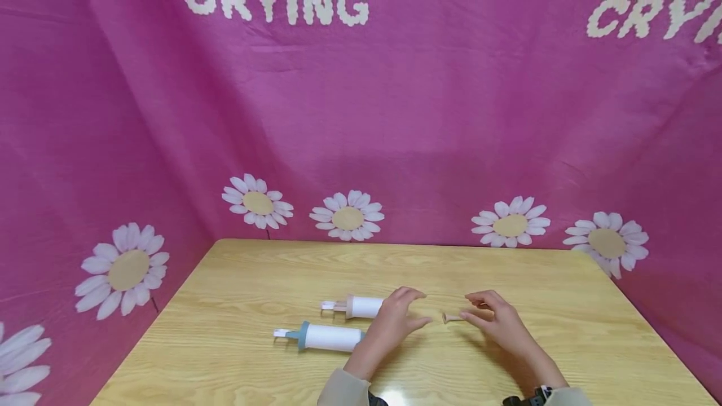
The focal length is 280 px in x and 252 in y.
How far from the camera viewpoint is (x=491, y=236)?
72.8 cm

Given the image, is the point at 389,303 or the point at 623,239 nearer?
the point at 389,303

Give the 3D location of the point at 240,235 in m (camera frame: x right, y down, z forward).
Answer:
(-0.320, 0.099, 0.778)

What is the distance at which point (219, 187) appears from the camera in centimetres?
68.2

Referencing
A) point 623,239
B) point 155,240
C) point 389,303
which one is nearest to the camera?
point 389,303

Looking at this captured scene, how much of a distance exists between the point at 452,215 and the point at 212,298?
0.592 m

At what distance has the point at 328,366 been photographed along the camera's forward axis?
1.625ft

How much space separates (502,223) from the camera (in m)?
0.688

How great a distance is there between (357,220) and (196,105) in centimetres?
43.2

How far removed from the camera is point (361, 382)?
39.8 cm

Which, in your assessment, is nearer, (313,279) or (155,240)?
(155,240)

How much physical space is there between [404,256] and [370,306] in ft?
0.663

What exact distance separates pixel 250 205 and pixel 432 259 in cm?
48.1

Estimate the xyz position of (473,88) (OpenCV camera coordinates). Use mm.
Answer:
(206, -225, 497)

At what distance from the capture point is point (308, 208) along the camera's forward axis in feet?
2.254

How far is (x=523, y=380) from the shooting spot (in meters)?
0.467

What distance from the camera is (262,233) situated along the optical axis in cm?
77.5

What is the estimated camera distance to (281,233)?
767 millimetres

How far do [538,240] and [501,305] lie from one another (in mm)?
319

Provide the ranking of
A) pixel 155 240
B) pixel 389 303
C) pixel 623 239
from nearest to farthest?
1. pixel 389 303
2. pixel 155 240
3. pixel 623 239

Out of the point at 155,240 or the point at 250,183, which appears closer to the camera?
the point at 155,240

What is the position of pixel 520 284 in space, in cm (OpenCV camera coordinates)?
(37.2, 20.5, 64.1)

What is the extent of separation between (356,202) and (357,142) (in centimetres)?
17.1
